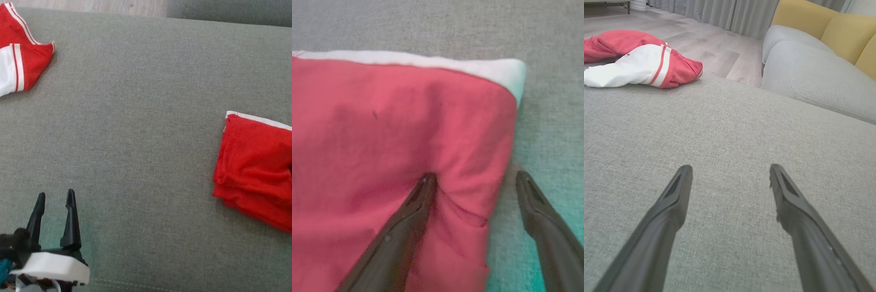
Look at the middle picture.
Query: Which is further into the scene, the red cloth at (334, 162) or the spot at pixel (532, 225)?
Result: the red cloth at (334, 162)
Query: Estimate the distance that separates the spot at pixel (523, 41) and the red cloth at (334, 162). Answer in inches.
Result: ~4.8 in
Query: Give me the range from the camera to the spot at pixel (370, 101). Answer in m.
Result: ~0.094 m
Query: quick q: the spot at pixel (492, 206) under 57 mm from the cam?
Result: nope
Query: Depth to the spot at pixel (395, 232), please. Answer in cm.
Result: ~7.4 cm
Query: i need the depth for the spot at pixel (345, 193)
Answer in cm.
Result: ~9.7 cm
